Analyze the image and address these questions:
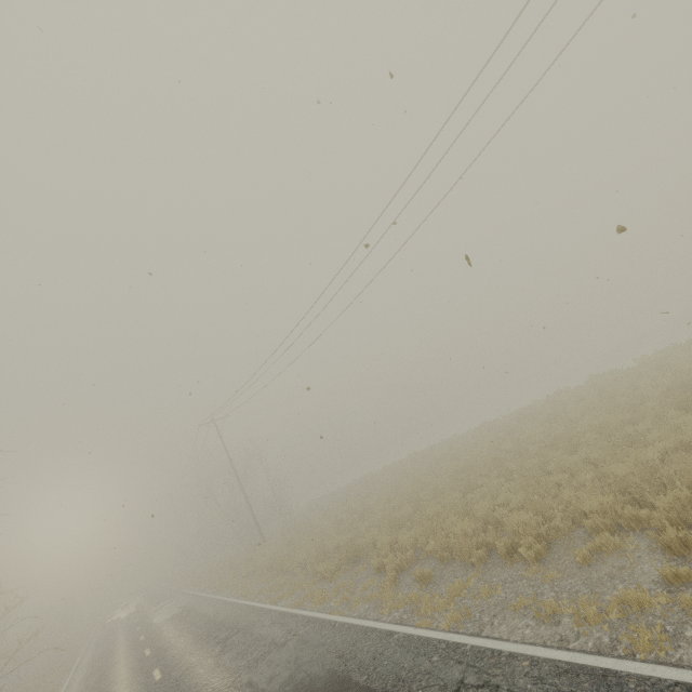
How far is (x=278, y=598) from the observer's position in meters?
13.2

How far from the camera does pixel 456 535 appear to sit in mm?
9078

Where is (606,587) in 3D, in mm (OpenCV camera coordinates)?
(3993, 3710, 5312)

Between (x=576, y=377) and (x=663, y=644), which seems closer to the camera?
(x=663, y=644)

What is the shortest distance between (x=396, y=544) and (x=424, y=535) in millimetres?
1696

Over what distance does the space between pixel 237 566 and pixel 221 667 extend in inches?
732

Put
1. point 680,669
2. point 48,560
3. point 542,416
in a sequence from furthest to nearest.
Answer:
point 48,560 → point 542,416 → point 680,669

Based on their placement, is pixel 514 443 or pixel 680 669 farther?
pixel 514 443

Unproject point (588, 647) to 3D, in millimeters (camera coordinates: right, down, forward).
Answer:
(3124, 3876, 4453)

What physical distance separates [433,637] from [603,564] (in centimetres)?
316

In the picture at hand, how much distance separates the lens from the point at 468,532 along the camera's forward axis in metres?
9.05

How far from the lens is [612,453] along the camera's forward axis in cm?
905

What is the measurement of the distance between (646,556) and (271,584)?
15757 mm

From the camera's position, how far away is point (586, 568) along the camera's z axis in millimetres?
5953

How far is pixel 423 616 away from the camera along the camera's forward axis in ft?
23.2

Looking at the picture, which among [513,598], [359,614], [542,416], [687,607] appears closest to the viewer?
[687,607]

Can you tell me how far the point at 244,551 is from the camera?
101ft

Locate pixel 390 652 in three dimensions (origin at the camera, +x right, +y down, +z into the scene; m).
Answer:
(0.81, 5.54, 6.26)

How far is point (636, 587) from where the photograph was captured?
5.01 m

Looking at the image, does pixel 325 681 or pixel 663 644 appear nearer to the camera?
pixel 663 644

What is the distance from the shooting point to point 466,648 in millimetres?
5402
